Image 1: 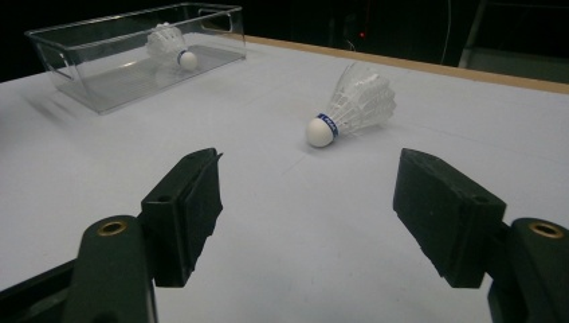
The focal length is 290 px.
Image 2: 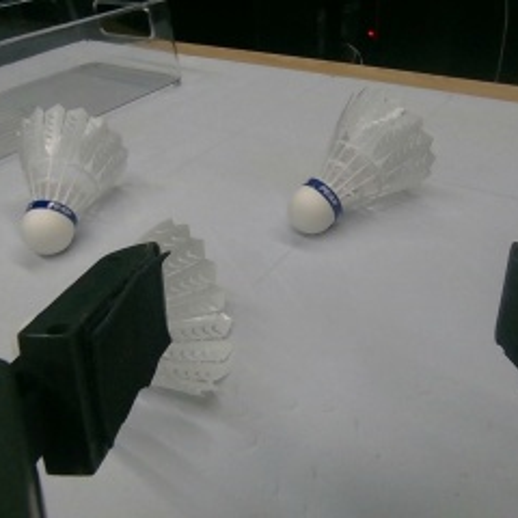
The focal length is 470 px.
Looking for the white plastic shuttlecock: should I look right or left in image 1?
Left.
